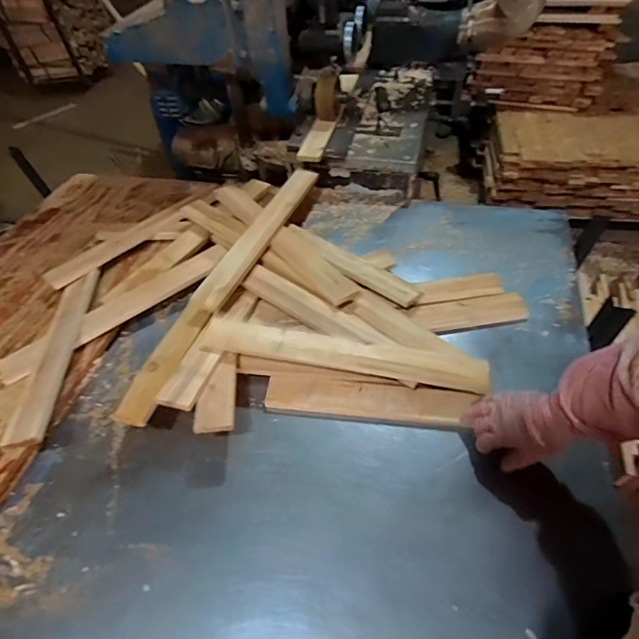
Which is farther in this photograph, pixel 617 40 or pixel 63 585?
pixel 617 40

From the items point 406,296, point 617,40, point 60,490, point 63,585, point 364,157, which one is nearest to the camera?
point 63,585

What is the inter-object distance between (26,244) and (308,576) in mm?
1013

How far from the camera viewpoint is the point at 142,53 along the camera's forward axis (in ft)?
3.225

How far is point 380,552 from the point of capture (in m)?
0.586

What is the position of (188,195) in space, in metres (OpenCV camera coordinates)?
(-0.354, -0.334, 1.123)

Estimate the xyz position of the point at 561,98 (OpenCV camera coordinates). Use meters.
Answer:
(0.953, -0.871, 1.641)

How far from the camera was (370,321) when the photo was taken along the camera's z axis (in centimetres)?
78.7

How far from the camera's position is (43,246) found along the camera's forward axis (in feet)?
3.391

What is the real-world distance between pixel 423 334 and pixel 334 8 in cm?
119.1

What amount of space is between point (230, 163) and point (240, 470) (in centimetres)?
111.2

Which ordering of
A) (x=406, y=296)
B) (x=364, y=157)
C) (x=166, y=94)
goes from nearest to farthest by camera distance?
(x=406, y=296) → (x=364, y=157) → (x=166, y=94)

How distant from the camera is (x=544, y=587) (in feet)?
1.781

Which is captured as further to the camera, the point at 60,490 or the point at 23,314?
the point at 23,314

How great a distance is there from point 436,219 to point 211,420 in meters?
0.712

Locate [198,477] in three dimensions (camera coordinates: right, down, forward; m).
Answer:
(-0.193, 0.253, 0.664)

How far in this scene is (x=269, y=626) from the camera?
0.546m

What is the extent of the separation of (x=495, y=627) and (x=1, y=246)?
127.6 cm

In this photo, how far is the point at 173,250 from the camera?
95.3 centimetres

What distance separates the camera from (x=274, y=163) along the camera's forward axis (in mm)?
1119

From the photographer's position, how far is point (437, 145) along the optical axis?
86.30 inches

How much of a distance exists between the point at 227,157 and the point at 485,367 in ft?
3.729

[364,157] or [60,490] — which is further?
[364,157]
